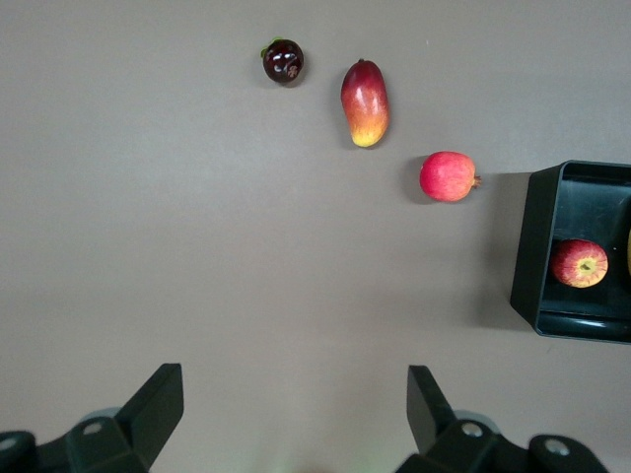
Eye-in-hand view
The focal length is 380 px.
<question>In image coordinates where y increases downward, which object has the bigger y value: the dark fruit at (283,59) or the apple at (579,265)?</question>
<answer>the apple</answer>
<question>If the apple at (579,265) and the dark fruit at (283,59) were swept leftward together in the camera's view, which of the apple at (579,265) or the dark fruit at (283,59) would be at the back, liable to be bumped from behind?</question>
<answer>the apple</answer>
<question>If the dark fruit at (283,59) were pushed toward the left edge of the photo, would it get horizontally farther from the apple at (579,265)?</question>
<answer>yes</answer>
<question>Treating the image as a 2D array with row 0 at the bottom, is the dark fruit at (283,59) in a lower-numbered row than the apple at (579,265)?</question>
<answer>no</answer>
